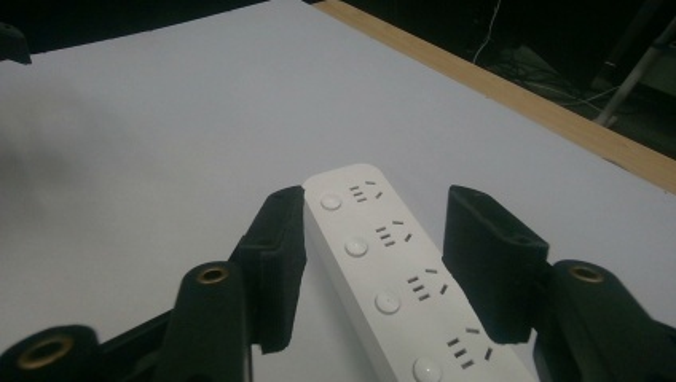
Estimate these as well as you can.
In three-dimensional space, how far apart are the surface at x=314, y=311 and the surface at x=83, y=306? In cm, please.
I get 14.9 centimetres.

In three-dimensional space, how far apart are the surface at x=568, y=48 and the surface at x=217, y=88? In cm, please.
I get 169.0 centimetres.

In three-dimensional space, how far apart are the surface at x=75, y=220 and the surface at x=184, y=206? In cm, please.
I get 8.0 centimetres.

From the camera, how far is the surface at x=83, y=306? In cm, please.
Around 22.2 centimetres.

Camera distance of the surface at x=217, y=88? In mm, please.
Approximately 399 millimetres.

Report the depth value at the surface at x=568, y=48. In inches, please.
The surface at x=568, y=48 sits about 59.8 inches away.

